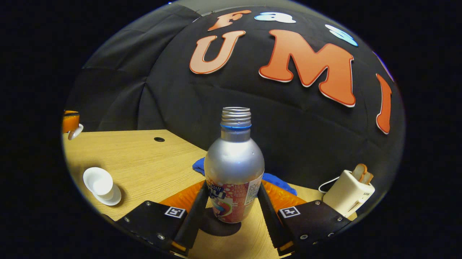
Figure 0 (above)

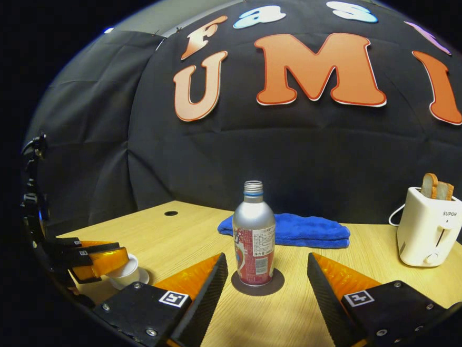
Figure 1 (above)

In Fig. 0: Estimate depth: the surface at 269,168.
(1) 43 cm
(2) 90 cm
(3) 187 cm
(1) 43 cm
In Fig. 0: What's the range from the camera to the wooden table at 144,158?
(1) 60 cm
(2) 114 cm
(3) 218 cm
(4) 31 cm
(4) 31 cm
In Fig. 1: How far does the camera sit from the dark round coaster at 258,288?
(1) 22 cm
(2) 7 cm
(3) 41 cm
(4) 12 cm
(1) 22 cm
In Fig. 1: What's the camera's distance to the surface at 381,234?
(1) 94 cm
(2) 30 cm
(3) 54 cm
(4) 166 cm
(2) 30 cm
